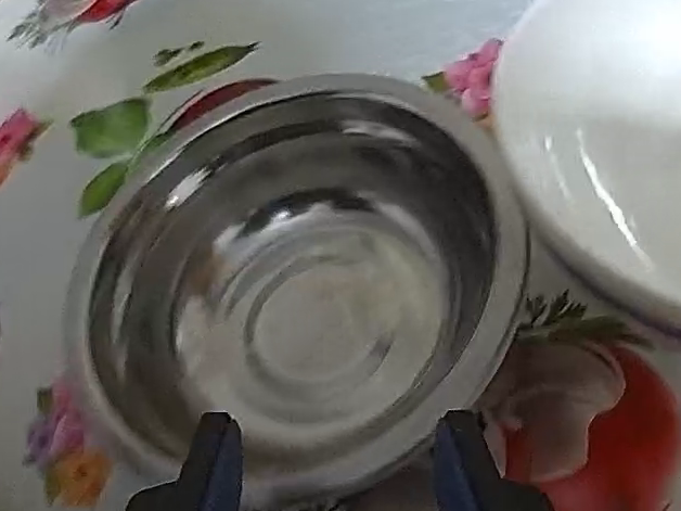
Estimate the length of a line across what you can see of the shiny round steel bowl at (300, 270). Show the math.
Actual size ≈ 12.3 cm
Opposite edges: (136, 460), (468, 118)
Size in pixels = √((468 − 136)² + (460 − 118)²) = 477 px
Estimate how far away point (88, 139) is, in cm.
29.3
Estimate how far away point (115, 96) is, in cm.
30.5
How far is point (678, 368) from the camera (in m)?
0.159
